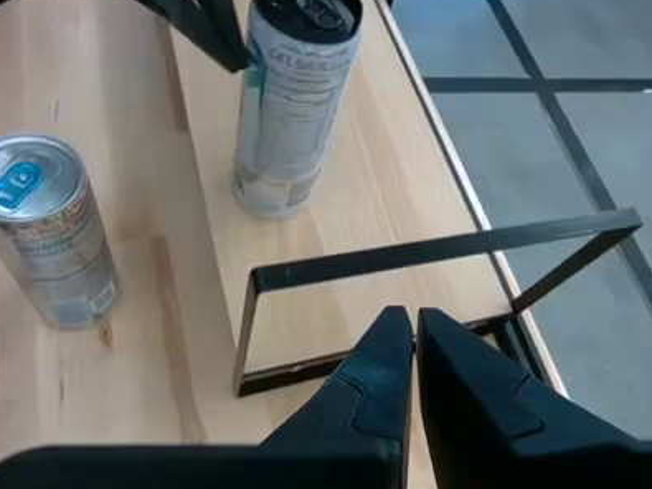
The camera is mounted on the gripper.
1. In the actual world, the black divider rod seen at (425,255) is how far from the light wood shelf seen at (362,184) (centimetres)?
Straight line: 18.9 centimetres.
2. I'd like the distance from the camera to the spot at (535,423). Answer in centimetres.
Depth: 6.0 centimetres.
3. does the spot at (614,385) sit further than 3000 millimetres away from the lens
No.
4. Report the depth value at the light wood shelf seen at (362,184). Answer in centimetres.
Somewhere near 40.9 centimetres.
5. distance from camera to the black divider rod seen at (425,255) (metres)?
About 0.227 metres.
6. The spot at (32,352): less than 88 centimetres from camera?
Yes.
